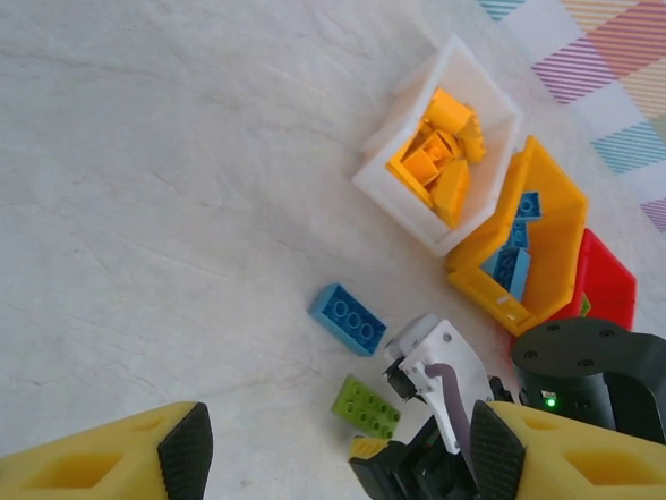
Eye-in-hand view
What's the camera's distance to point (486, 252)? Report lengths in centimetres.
~42.5 cm
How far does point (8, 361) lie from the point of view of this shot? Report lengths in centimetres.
~26.2 cm
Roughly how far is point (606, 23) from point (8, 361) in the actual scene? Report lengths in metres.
~0.731 m
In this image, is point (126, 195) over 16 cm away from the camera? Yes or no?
Yes
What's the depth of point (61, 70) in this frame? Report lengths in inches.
~12.2 in
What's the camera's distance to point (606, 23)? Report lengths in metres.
~0.577 m
